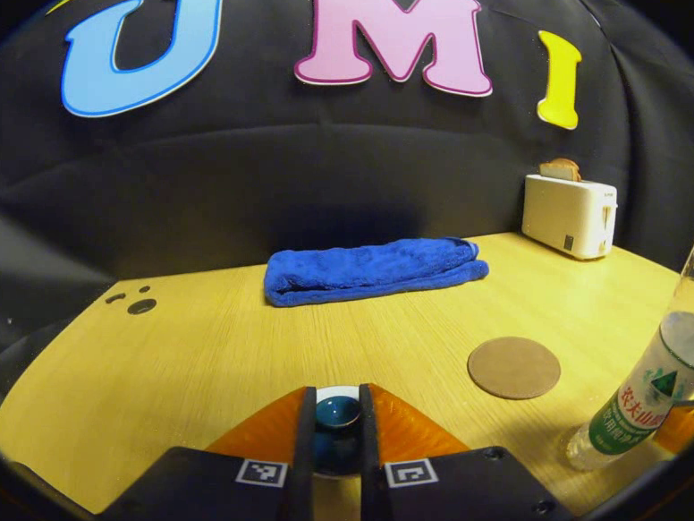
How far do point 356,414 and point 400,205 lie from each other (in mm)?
419

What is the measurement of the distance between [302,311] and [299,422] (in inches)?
10.13

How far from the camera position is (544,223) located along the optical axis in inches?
19.73

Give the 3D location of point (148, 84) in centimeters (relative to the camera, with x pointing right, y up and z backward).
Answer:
(-28.1, 29.0, -26.0)

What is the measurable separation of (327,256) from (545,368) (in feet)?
1.200

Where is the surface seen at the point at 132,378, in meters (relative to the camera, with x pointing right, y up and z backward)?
(-0.225, -0.143, -0.217)

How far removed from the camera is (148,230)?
15.90 inches

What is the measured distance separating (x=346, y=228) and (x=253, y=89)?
299mm

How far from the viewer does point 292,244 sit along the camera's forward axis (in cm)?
48.8

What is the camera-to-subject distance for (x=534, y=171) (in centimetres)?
49.7

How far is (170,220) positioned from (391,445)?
0.471 m

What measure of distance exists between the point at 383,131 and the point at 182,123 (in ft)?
0.995

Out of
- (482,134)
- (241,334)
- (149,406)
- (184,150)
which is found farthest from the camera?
(482,134)

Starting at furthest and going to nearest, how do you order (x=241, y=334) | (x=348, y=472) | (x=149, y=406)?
(x=241, y=334), (x=149, y=406), (x=348, y=472)

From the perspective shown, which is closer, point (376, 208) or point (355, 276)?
point (355, 276)

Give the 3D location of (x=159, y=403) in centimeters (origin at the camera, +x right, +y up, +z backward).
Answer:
(-17.0, -15.0, -19.0)

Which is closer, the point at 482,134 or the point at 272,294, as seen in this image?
the point at 272,294

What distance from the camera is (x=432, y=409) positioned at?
0.616 feet

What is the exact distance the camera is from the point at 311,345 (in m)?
0.285

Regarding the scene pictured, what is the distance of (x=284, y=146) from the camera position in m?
0.383

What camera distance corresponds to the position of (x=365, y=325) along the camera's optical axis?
0.316 meters

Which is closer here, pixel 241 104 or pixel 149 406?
pixel 149 406

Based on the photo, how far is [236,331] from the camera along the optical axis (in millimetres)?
313
